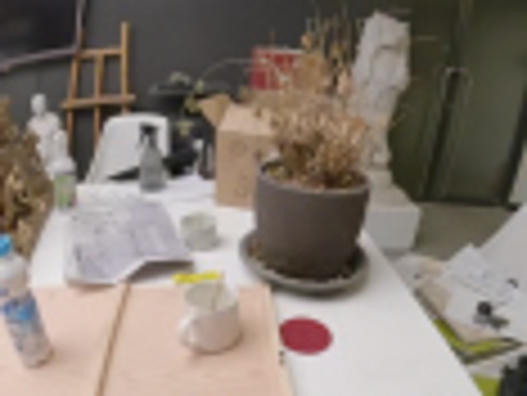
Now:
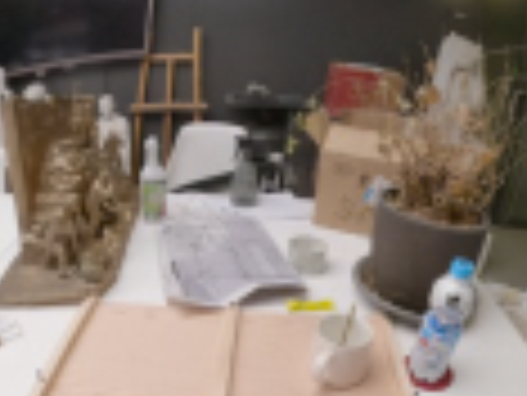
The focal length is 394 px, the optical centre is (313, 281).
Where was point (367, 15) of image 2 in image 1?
[292, 0]
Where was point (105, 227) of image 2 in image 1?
[20, 218]
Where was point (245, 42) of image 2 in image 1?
[171, 33]
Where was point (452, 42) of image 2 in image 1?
[376, 22]
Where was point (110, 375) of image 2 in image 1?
[12, 350]
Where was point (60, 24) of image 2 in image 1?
out of view
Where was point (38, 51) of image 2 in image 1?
out of view
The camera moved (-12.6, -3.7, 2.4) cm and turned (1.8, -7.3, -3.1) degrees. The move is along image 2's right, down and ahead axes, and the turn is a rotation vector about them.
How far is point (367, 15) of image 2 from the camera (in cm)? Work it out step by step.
Match in image 1: (292, 0)
Lens distortion: too large to triangulate
Depth by eye ≈ 222.4 cm
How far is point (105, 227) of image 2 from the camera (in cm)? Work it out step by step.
Match in image 1: (20, 218)
Lens distortion: too large to triangulate
Depth by eye ≈ 84.2 cm
